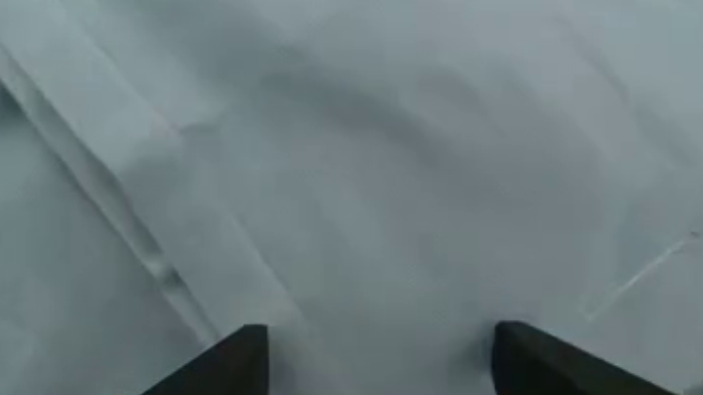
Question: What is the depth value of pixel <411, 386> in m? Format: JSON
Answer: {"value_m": 0.125}

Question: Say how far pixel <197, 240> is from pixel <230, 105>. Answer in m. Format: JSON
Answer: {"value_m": 0.028}

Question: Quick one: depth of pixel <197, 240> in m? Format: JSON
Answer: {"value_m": 0.120}

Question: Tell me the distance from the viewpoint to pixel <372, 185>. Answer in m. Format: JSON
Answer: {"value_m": 0.130}

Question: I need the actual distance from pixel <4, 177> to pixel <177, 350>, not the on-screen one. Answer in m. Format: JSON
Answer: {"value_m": 0.046}

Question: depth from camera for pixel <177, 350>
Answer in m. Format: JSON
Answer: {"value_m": 0.119}

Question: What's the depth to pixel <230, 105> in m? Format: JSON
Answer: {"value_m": 0.128}

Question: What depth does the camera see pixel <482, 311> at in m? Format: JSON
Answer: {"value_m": 0.128}

